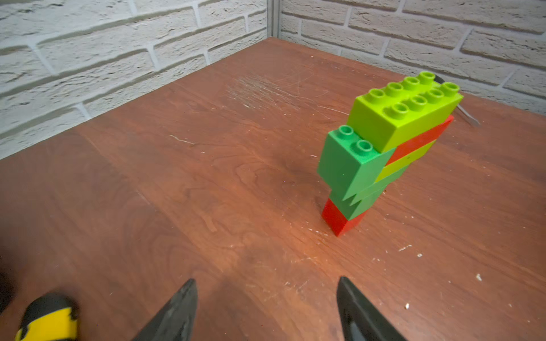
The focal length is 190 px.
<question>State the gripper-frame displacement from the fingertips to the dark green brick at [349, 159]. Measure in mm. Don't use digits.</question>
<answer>fifty-two millimetres right, forty millimetres up, fifty-four millimetres forward</answer>
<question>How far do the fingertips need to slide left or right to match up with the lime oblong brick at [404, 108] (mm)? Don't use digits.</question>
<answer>seventy-nine millimetres right</answer>
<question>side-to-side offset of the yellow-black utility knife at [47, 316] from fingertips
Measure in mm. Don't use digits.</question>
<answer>one hundred ninety millimetres left</answer>
